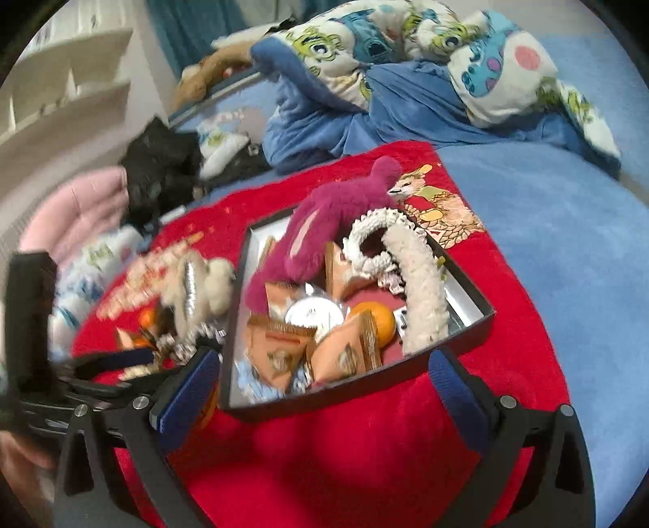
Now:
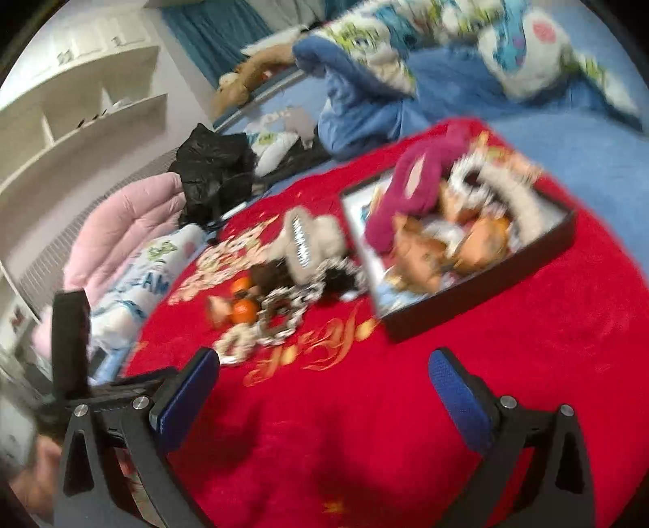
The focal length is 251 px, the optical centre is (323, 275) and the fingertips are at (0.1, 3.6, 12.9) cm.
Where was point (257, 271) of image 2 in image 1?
[159, 309]
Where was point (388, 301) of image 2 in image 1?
[242, 385]
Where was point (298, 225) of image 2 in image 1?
[191, 269]
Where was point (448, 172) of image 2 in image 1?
[346, 229]
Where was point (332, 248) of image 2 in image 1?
[217, 302]
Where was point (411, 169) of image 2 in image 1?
[304, 222]
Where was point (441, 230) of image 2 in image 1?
[315, 309]
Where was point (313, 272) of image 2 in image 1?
[188, 333]
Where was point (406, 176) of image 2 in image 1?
[296, 230]
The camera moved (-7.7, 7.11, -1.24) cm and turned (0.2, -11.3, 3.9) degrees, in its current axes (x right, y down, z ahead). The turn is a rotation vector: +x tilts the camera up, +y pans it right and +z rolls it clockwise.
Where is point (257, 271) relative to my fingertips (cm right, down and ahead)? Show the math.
Same point in image 1: (159, 309)
Lens distortion: too large to triangulate
Depth ~ 36.4 cm
Right of the camera ~ -9.8 cm
Down from the camera ~ -0.6 cm
From the fingertips = (right, down, depth) - fingertips = (-9.8, -0.6, 36.4) - (0.1, 3.6, 12.9) = (-9.9, -4.2, 23.5) cm
Between the fingers? no
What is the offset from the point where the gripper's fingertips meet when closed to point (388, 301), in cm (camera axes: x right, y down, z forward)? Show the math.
Same point in image 1: (242, 385)
Lens distortion: too large to triangulate
Depth ~ 20.3 cm
Right of the camera ~ 5.4 cm
Down from the camera ~ 2.2 cm
From the fingertips = (right, down, depth) - fingertips = (5.4, 2.2, 20.3) - (0.1, 3.6, 12.9) = (5.3, -1.4, 7.4) cm
Between the fingers? no
